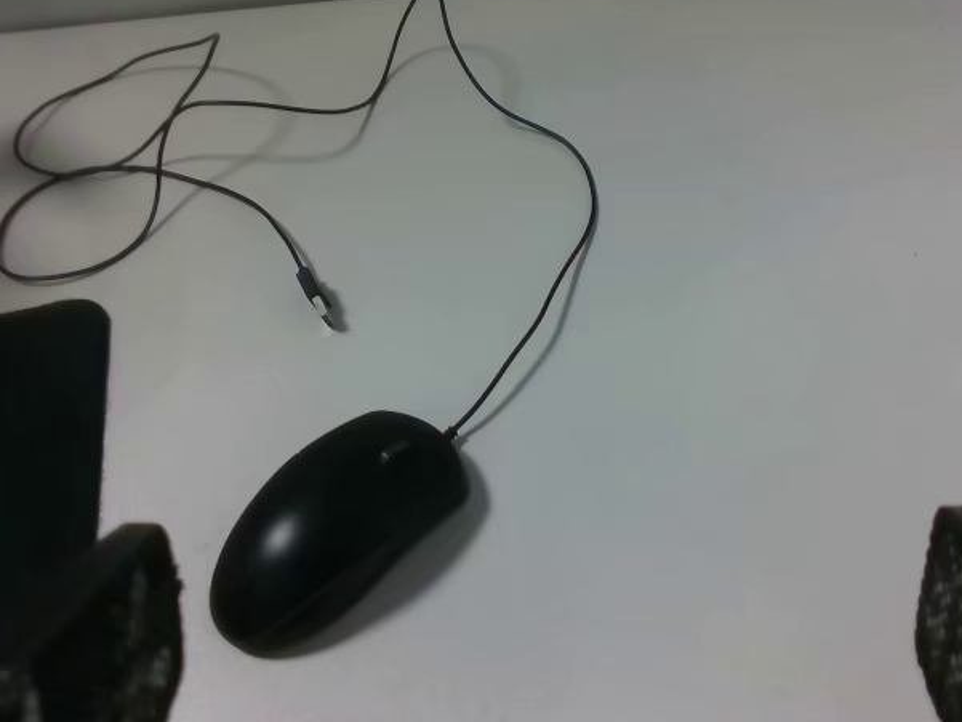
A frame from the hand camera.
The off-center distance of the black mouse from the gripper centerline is 6.0 cm to the left.
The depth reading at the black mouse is 36.8 cm.
